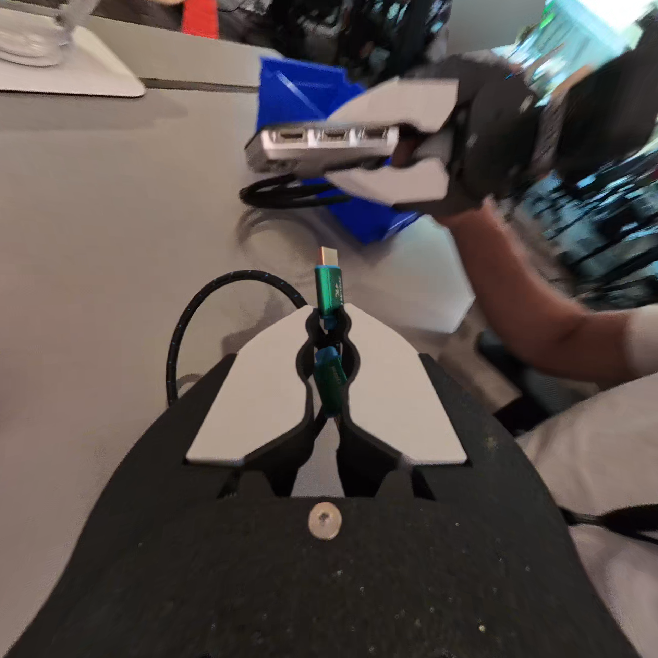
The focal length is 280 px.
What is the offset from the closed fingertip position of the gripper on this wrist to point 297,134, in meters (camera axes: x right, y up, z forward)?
(-0.017, 0.102, 0.016)

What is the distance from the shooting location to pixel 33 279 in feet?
0.726

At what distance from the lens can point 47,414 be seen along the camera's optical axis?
0.610ft

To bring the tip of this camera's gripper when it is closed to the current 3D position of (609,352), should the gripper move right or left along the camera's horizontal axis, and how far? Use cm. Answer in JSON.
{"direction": "right", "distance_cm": 33.9}

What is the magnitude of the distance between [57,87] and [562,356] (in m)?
0.714

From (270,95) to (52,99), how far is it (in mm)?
258

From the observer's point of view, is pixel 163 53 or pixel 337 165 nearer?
pixel 337 165

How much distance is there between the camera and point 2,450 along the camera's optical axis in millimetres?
169

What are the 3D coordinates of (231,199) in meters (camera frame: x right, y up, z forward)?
(-0.128, 0.171, 0.364)

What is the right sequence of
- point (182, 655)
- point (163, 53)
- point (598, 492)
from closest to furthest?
point (182, 655), point (598, 492), point (163, 53)

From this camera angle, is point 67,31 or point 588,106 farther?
point 67,31

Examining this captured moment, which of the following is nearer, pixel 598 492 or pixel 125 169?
pixel 598 492

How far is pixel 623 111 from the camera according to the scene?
0.127 m

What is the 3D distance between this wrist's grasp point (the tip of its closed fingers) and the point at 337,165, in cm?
11.9

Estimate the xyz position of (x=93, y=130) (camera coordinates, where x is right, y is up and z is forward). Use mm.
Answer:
(-274, 231, 322)

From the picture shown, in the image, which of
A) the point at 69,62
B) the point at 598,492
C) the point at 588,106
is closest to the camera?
the point at 588,106

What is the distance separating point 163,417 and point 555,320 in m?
0.445

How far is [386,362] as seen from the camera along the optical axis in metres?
0.091

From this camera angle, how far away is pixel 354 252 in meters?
0.419

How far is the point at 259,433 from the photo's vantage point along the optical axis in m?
0.068

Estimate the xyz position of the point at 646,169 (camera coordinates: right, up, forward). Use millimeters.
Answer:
(3109, 1567, 2706)

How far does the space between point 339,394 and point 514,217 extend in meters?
3.796

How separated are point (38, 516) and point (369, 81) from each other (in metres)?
4.278

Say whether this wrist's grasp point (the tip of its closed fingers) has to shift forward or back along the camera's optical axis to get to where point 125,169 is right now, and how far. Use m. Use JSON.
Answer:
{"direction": "forward", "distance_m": 0.171}

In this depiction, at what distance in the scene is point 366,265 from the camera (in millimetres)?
417

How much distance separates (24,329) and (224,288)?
151mm

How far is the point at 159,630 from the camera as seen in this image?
38mm
